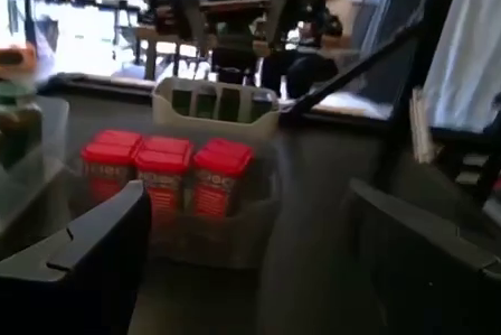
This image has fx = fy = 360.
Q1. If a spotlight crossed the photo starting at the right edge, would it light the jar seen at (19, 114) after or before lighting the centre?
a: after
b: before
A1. a

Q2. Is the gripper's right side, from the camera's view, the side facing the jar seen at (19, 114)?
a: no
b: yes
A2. a

